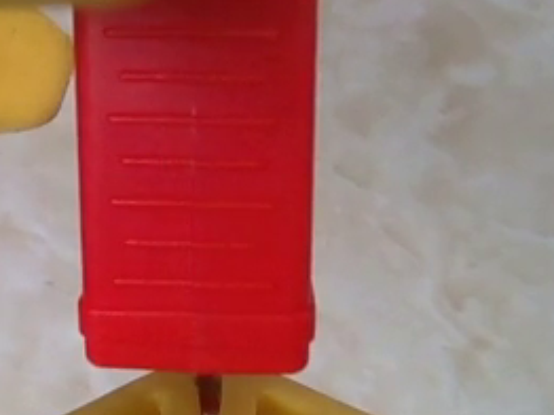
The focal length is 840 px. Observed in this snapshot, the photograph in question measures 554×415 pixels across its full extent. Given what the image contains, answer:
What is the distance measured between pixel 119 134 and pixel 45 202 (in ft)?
1.09

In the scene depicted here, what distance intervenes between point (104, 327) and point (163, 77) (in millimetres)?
24

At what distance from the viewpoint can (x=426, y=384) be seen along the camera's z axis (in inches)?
14.24

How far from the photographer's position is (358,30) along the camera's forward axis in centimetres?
44.3

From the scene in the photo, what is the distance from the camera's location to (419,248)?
0.39m

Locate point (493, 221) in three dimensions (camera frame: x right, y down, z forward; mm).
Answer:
(99, 5, 397)

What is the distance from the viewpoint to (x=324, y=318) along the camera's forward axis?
1.219 ft

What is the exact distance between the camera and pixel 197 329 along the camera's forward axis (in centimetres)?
7.8

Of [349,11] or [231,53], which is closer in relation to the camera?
[231,53]

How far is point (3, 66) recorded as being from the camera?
0.422ft

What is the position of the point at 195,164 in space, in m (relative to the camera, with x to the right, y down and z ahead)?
(-0.007, -0.004, 0.073)

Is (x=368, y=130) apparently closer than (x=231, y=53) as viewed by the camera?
No

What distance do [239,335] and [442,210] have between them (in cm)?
33.0

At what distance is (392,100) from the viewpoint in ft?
1.39

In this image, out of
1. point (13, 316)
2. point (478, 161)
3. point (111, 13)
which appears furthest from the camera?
point (478, 161)

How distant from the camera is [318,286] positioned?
0.38 metres

